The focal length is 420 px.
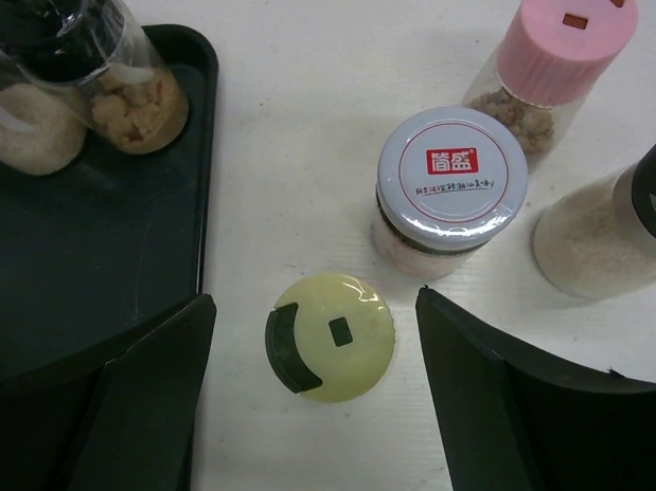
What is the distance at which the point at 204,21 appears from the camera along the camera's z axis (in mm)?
316

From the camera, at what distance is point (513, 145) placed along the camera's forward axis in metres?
0.172

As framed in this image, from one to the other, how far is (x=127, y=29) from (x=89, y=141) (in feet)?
0.368

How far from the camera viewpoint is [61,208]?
288 mm

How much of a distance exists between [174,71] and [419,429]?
11.64 inches

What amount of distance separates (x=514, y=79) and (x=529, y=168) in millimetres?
82

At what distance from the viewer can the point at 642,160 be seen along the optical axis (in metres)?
0.165

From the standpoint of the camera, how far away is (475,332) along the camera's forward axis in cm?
10.0

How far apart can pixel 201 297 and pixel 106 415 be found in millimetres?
62

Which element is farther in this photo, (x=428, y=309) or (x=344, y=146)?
(x=344, y=146)

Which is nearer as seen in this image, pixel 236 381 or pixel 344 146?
pixel 236 381

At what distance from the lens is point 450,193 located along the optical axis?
17.0 centimetres

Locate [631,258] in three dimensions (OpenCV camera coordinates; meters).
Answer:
(0.134, 0.006, 0.182)

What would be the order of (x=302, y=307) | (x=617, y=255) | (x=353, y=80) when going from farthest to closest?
1. (x=353, y=80)
2. (x=617, y=255)
3. (x=302, y=307)

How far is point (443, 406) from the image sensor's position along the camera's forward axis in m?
0.116

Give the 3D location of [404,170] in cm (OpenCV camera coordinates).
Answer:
(3.2, -3.1, 17.3)

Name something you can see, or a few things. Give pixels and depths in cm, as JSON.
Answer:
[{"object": "red-labelled jar", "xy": [451, 180], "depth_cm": 17.1}]

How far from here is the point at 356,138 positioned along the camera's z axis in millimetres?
283
